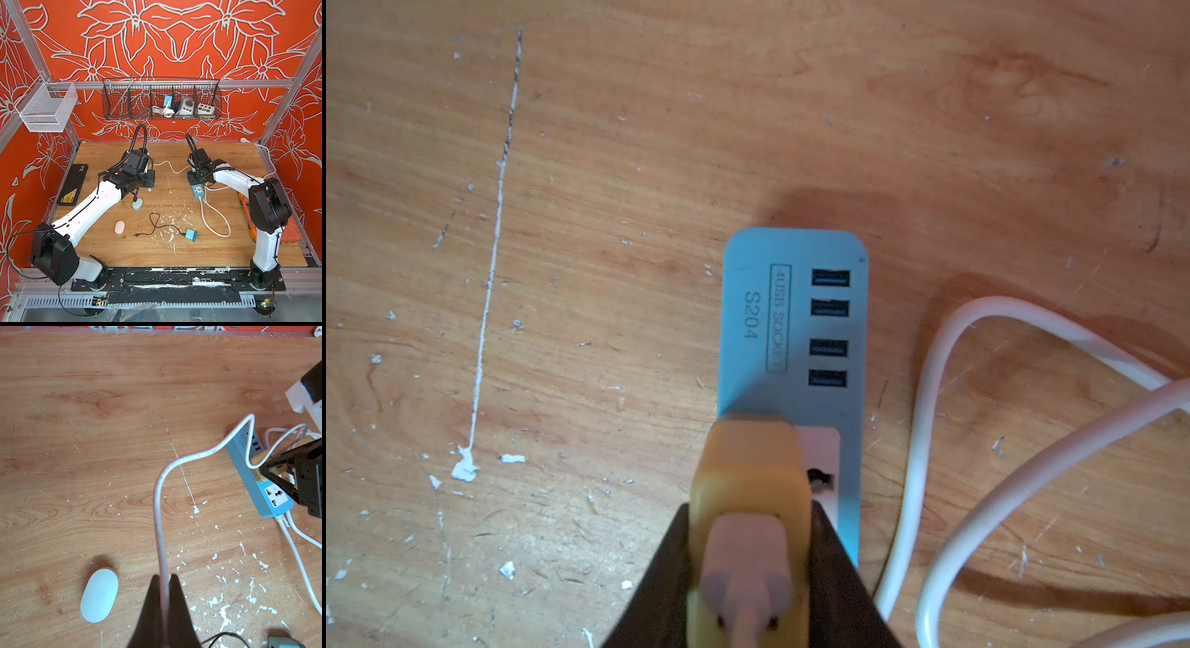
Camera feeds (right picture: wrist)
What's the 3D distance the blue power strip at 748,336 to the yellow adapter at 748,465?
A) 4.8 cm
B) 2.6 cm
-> A) 4.8 cm
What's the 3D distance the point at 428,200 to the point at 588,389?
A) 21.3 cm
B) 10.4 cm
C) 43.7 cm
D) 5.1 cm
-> B) 10.4 cm
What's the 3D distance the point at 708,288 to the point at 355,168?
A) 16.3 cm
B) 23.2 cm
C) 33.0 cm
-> A) 16.3 cm
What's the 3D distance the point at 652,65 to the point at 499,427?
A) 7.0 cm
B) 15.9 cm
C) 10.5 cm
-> B) 15.9 cm
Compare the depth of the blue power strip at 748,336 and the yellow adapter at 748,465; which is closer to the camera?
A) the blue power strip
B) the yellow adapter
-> B) the yellow adapter
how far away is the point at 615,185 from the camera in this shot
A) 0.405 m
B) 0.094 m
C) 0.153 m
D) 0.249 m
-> C) 0.153 m
